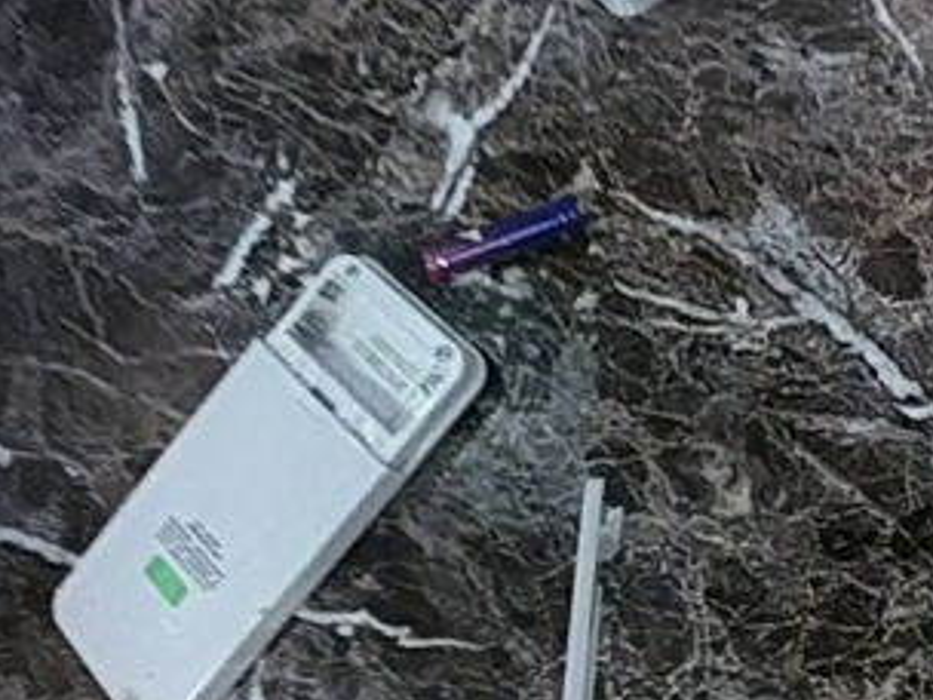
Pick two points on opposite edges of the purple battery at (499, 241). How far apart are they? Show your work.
Real size: about 4.3 cm
Edge pixels: (428, 267), (581, 212)
Size in the image = sqrt((581 - 428)^2 + (267 - 212)^2) = 163 px
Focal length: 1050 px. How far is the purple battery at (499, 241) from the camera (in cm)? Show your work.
Depth = focal length * real size / size in the image = 1050 * 4.3 / 163 = 27.7 cm
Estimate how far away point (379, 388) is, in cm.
26.1
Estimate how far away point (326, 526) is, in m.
0.251
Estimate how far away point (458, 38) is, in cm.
30.5
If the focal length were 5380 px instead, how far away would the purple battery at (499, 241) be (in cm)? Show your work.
Depth = focal length * real size / size in the image = 5380 * 4.3 / 163 = 141.9 cm
